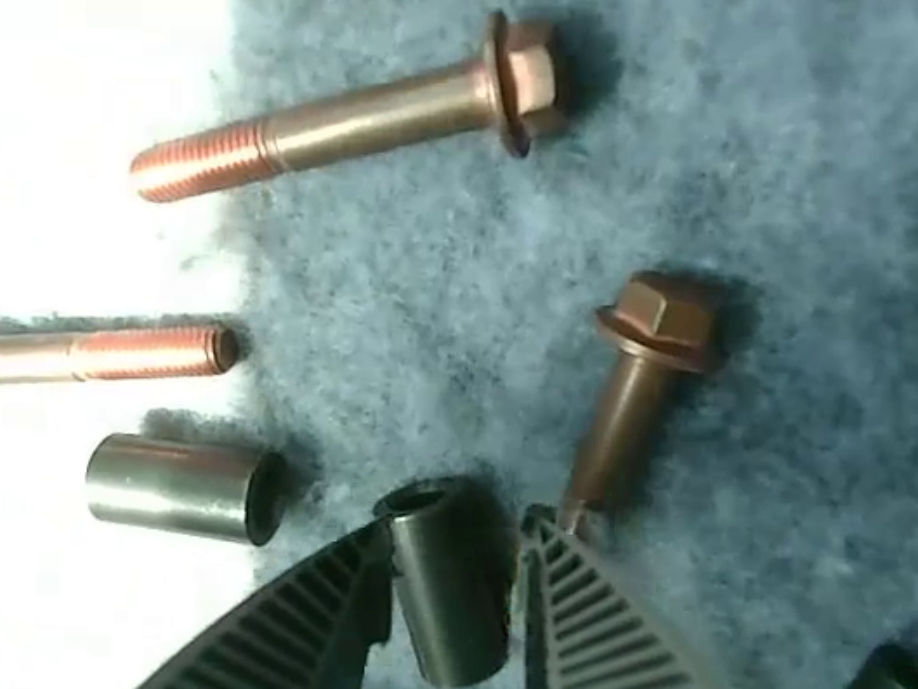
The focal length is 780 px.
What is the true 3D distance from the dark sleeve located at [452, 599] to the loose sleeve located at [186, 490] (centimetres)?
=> 5 cm
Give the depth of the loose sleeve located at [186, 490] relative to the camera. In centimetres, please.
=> 14 cm
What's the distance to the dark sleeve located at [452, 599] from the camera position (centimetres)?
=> 14 cm
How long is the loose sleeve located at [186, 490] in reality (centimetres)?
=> 4 cm
